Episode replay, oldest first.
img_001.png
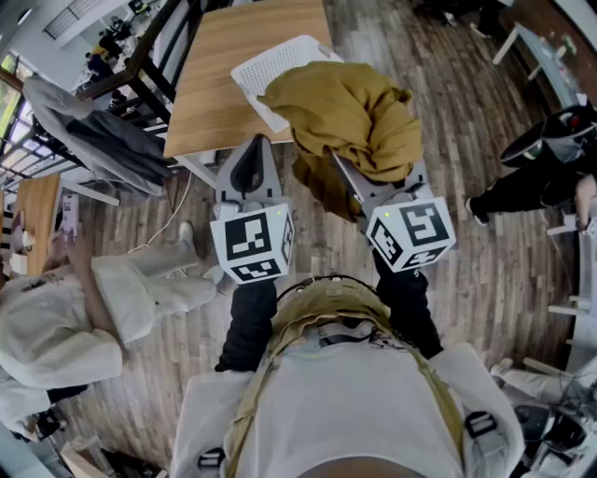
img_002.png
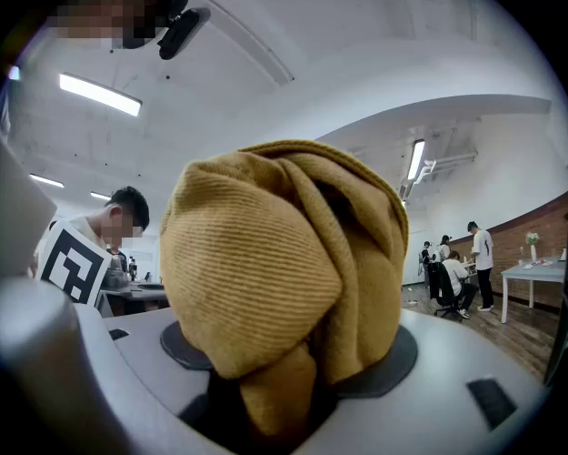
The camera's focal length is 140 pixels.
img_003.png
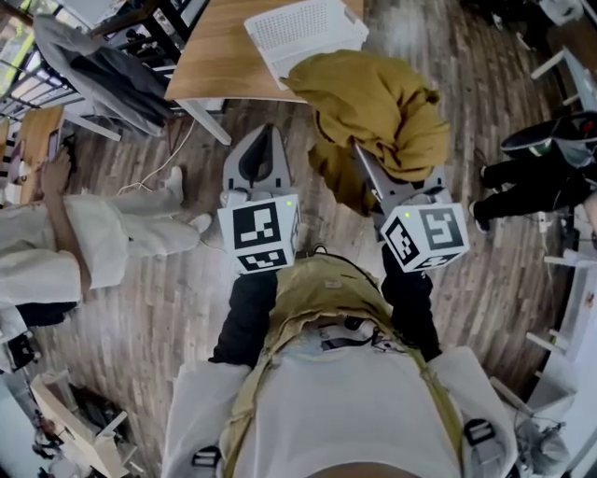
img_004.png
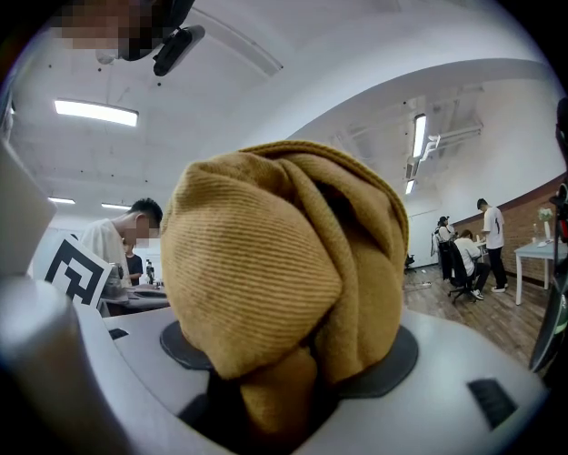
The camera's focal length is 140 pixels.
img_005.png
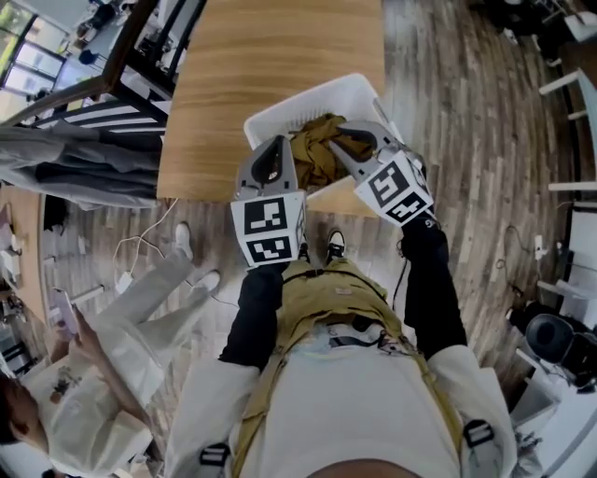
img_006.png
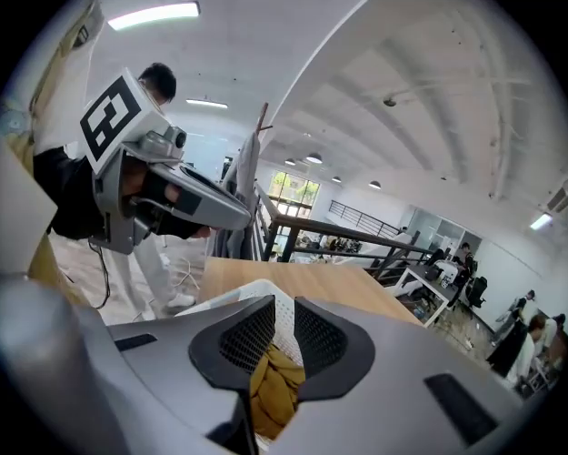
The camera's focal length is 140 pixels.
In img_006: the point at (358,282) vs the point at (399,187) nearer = the point at (358,282)
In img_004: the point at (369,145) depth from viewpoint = 2.6 meters
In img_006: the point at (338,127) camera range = 3.7 meters
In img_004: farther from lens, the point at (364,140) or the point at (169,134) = the point at (364,140)
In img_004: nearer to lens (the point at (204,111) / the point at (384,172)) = the point at (204,111)
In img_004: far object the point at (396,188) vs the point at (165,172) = the point at (396,188)
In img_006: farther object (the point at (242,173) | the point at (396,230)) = the point at (396,230)
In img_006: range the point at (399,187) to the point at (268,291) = 7.1 meters
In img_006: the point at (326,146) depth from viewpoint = 5.2 meters
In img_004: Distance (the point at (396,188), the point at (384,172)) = 1.8 meters
